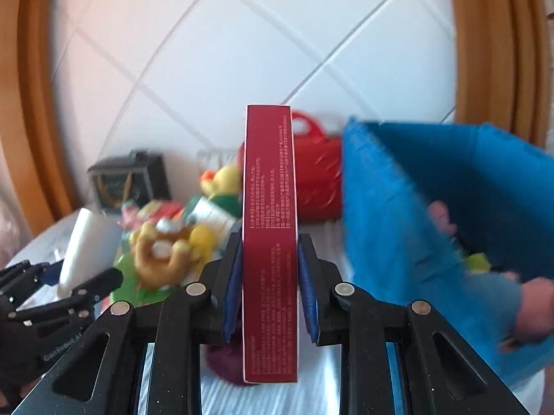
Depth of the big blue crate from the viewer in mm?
Around 172 millimeters
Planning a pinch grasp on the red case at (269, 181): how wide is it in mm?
Around 24 millimeters
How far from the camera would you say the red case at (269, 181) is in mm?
Around 123 millimeters
